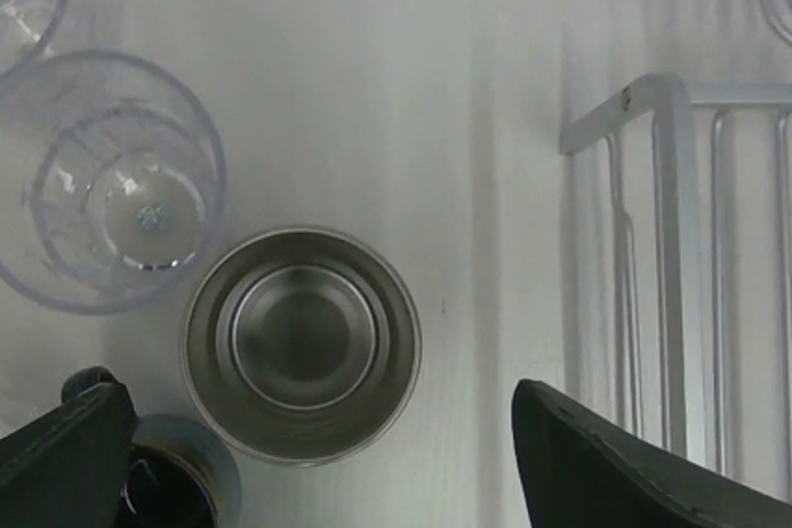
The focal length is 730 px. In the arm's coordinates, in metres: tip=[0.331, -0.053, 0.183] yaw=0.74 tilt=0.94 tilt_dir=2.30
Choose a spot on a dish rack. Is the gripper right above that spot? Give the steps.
Dish rack: pixel (733, 224)
Where the gripper would land: (317, 378)
Gap right in the image ≈ 0.183 m
Gap up in the image ≈ 0.067 m
Image right, in the arm's axes = (cos(yaw), sin(yaw)) = (cos(0.74), sin(0.74)) = (0.738, 0.674)
Image up, in the arm's axes = (-sin(yaw), cos(yaw)) = (-0.674, 0.738)
Move = gap right × image right + gap up × image up = 0.183 × (0.738, 0.674) + 0.067 × (-0.674, 0.738) = (0.090, 0.173) m
Goal = tip + move = (0.331, -0.053) + (0.090, 0.173) = (0.421, 0.120) m
Distance to move = √(0.090² + 0.173²) = 0.195 m
Lined up (within 0.02 m)? 0.195 ≥ 0.02, so no
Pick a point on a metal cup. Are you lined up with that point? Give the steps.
Metal cup: pixel (302, 326)
Where the gripper would land: (317, 378)
Gap right in the image ≈ -0.006 m
Gap up in the image ≈ 0.022 m
Image right, in the arm's axes = (cos(yaw), sin(yaw)) = (cos(0.74), sin(0.74)) = (0.738, 0.674)
Image up, in the arm's axes = (-sin(yaw), cos(yaw)) = (-0.674, 0.738)
Move = gap right × image right + gap up × image up = -0.006 × (0.738, 0.674) + 0.022 × (-0.674, 0.738) = (-0.019, 0.012) m
Goal = tip + move = (0.331, -0.053) + (-0.019, 0.012) = (0.312, -0.041) m
Distance to move = √((-0.019)² + 0.012²) = 0.022 m
Lined up (within 0.02 m)? 0.022 ≥ 0.02, so no
